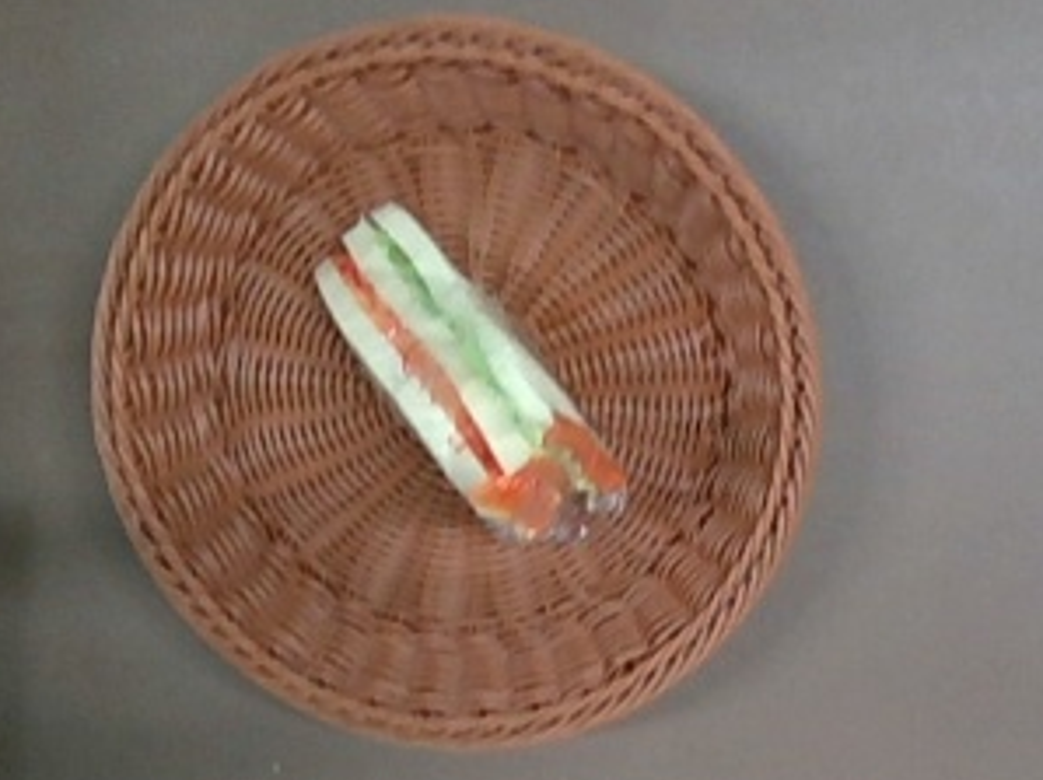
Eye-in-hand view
left or right: which way does the weave go to reach the sandwich?
[1] left [2] right
[2] right
To reach the weave, which vertical direction in the picture must the sandwich travel?
[1] up [2] down
[2] down
Is the weave small enough across to fit between gripper fingers set to 37 cm?
[1] No [2] Yes
[2] Yes
